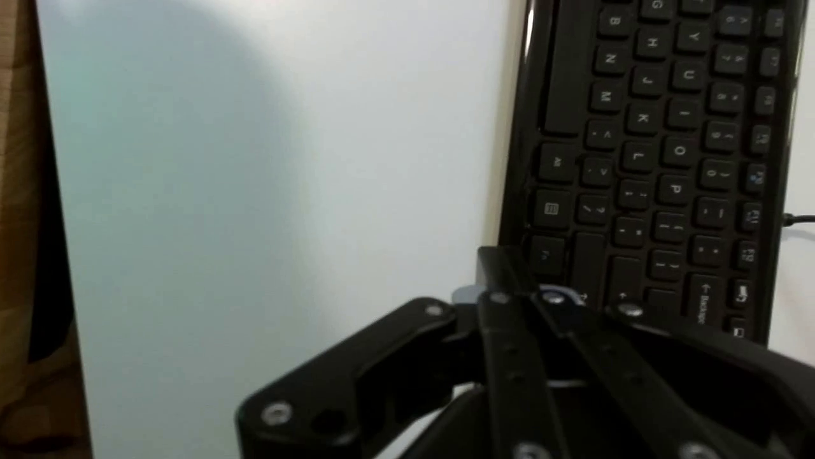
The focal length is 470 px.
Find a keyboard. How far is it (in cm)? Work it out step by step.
Location: (643, 159)
Opposite edges: (511, 139), (786, 172)
Size in the image = √((786 - 511)² + (172 - 139)²) = 277 px
True size ≈ 13.5 cm
Distance from the camera = focal length × true size / size in the image = 470 × 13.5 / 277 = 22.9 cm
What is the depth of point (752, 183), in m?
0.229
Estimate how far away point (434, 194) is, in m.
0.253
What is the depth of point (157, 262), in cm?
25.5
